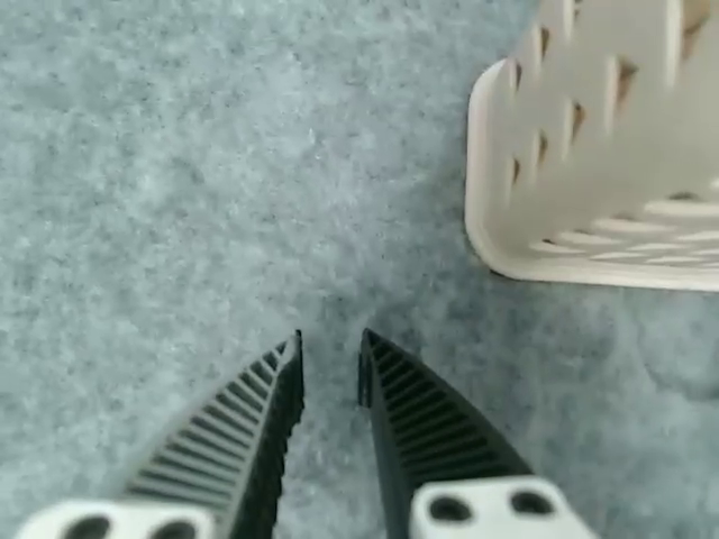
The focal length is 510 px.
Prompt: For the log: distance between the basket seen at (584, 168) and the point at (638, 495)?
Response: roughly 0.105m

Prompt: Out of the basket seen at (584, 168) and the point at (638, 495), which is closer in?
Response: the basket seen at (584, 168)

Prompt: What distance is the point at (701, 165) from the camera at?
Response: roughly 0.062m

Prompt: Along the viewing direction, how far away is the point at (600, 203)?
Response: roughly 0.085m

Prompt: If I drew a straight line from the point at (701, 165) to the point at (661, 505), how long would it be?
Response: roughly 0.119m

Prompt: How far off is the point at (297, 26) from whoever took this picture?
Response: roughly 0.149m

Prompt: For the log: distance between the point at (297, 26) and the point at (481, 43)?
Response: roughly 0.054m

Prompt: Tell me the distance from the viewpoint to the point at (481, 43).
Response: roughly 0.150m

